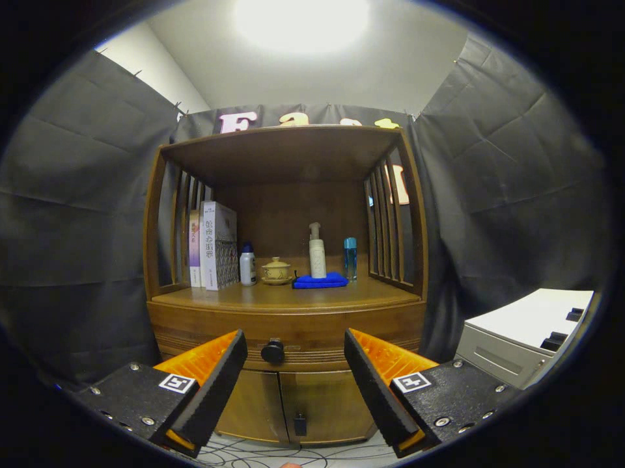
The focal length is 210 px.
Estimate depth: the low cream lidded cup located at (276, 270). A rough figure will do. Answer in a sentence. It's about 56 centimetres away.
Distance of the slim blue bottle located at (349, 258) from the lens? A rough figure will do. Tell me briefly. About 60 centimetres.
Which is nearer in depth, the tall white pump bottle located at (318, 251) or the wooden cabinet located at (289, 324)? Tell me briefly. Closer: the wooden cabinet
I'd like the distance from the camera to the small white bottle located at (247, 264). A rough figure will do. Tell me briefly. About 55 centimetres from the camera.
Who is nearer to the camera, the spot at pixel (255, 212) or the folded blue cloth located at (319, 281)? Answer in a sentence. The folded blue cloth located at (319, 281) is closer to the camera.
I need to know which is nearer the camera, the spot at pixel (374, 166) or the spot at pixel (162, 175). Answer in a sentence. The nearer one is the spot at pixel (162, 175).
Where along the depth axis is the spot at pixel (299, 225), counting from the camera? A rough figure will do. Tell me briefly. Approximately 70 centimetres.
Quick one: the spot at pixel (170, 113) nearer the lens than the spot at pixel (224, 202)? no
